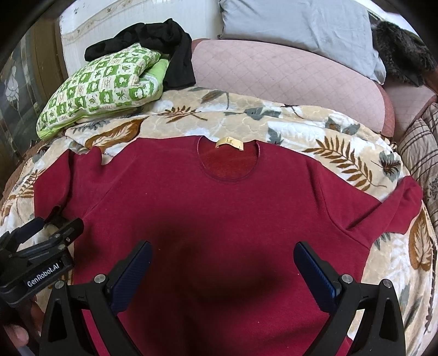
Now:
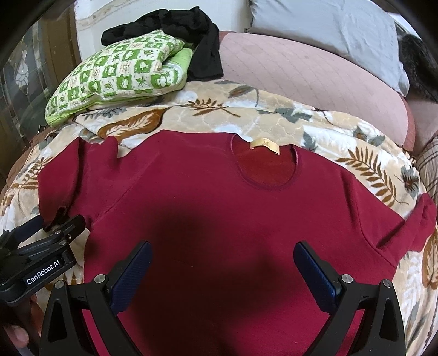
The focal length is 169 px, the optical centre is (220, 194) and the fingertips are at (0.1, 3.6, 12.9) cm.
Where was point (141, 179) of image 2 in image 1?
[120, 181]
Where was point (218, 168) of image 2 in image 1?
[183, 166]
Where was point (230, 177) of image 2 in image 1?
[193, 173]
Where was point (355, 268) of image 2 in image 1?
[323, 252]
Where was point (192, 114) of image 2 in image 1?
[166, 122]
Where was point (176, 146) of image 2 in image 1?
[150, 151]
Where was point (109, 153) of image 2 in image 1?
[94, 162]
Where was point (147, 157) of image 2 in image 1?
[126, 162]
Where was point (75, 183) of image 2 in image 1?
[67, 190]
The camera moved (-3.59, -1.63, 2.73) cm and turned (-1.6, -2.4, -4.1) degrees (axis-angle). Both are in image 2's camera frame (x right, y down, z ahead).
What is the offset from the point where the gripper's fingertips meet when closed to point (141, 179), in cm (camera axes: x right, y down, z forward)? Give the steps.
Same point in image 1: (120, 181)
Lens distortion: too large to triangulate
Estimated depth ≈ 19.0 cm
Right of the camera ≈ -9.6 cm
Down from the camera ≈ -1.8 cm
From the fingertips = (right, down, depth) - fingertips = (-9.6, -1.8, 19.0) - (0.1, 3.6, 12.9) = (-9.7, -5.4, 6.1) cm
Between the fingers? no
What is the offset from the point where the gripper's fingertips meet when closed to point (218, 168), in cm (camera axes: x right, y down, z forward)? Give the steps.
Same point in image 1: (183, 166)
Lens distortion: small
Without the rotation = (183, 166) rotated by (1.6, 2.4, 4.1) degrees = (192, 159)
Shift in x = 192 - 218 = -26 px
Pixels from centre = 192 - 220 = -28 px
Depth = (focal length × move right - pixels from centre × move ahead) / shift = (169 × (-3.59) - (-28) × 2.73) / (-26) = (-606.71 - (-76.44)) / (-26) = -530.27 / (-26) = 20.4 cm
Right of the camera = (x - centre x) × depth / focal length = (218 - 220) × 20.4 / 169 = -0.2 cm
Down from the camera = (y - centre y) × depth / focal length = (168 - 194) × 20.4 / 169 = -3.1 cm
From the fingertips = (right, down, depth) - fingertips = (-0.2, -3.1, 20.4) - (0.1, 3.6, 12.9) = (-0.3, -6.7, 7.5) cm
Between the fingers? no
